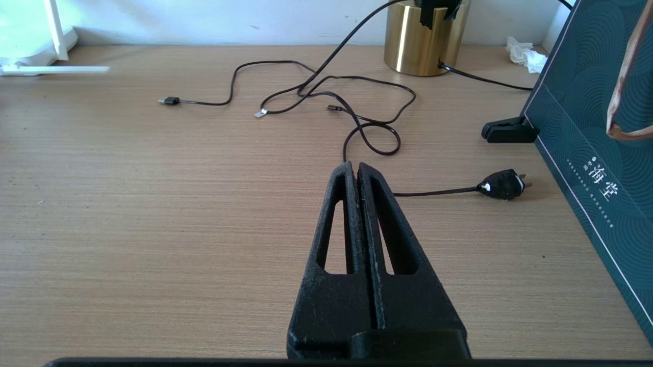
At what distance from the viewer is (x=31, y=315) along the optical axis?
0.273 metres

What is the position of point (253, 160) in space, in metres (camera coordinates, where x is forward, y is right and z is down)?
(0.396, -0.092, -0.030)

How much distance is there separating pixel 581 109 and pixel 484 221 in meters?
0.150

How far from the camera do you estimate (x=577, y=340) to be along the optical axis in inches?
10.05

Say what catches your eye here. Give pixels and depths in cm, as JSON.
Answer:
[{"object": "dark bag", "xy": [597, 152], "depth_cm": 31.1}]

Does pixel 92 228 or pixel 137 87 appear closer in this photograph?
pixel 92 228

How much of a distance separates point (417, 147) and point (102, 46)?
0.607 m

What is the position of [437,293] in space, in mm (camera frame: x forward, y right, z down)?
(76, 25, 25)

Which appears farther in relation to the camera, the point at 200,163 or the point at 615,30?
the point at 200,163

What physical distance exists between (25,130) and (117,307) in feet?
1.105

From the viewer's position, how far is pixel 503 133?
404 mm

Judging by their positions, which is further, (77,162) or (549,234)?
(77,162)

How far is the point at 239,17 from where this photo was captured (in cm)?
57.4

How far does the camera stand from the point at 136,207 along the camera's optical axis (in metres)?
0.351

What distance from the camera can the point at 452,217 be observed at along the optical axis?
1.103 ft

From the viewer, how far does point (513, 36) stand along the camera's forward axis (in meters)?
0.577

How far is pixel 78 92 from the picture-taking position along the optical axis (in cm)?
50.5

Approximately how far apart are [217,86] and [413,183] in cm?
33.9
